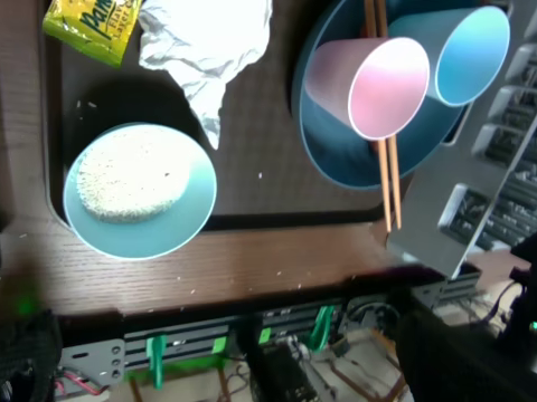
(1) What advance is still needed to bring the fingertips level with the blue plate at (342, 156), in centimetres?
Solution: 30.2
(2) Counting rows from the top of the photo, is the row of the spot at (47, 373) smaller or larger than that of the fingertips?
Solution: larger
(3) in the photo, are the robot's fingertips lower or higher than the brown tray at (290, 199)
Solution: lower
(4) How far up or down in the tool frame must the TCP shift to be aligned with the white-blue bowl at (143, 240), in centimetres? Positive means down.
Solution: 10.1
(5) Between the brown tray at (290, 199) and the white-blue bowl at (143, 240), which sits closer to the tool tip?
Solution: white-blue bowl
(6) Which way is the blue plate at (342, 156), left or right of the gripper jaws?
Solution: right
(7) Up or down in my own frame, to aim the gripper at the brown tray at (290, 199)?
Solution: down
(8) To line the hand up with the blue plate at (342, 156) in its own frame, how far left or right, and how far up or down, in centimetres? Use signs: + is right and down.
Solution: [12.4, 5.6]
